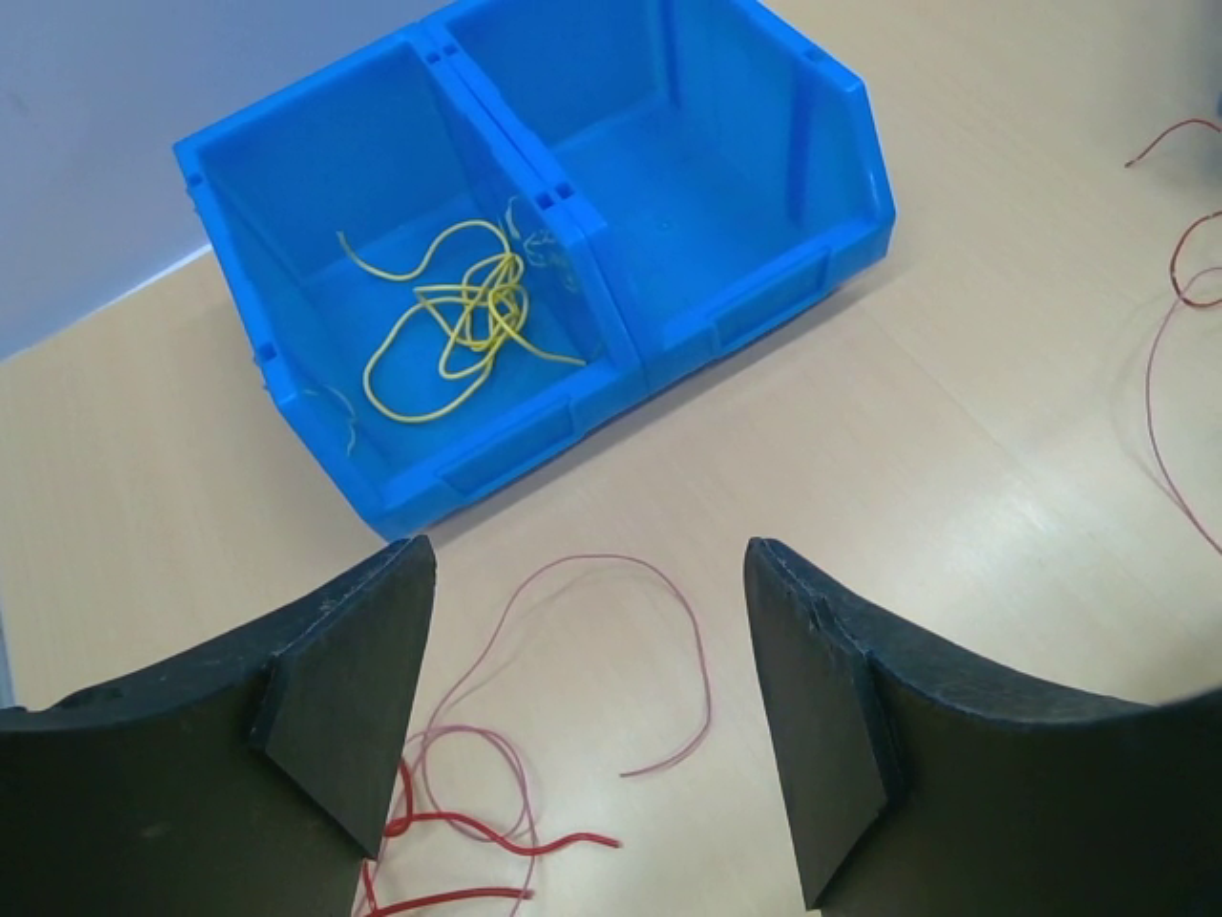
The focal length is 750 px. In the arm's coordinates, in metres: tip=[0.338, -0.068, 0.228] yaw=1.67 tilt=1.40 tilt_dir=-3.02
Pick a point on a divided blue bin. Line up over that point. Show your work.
Divided blue bin: at (676, 148)
Going straight down, the gripper lands at: (686, 736)
Gap right in the image ≈ 0.015 m
Gap up in the image ≈ 0.367 m
Image right, in the arm's axes = (cos(yaw), sin(yaw)) = (cos(1.67), sin(1.67)) = (-0.099, 0.995)
Image up, in the arm's axes = (-sin(yaw), cos(yaw)) = (-0.995, -0.099)
Move = gap right × image right + gap up × image up = 0.015 × (-0.099, 0.995) + 0.367 × (-0.995, -0.099) = (-0.367, -0.021) m
Goal = tip + move = (0.338, -0.068) + (-0.367, -0.021) = (-0.029, -0.089) m
Length of the move = √((-0.367)² + (-0.021)²) = 0.368 m
Lined up before moving (within 0.02 m)? 0.368 ≥ 0.02, so no
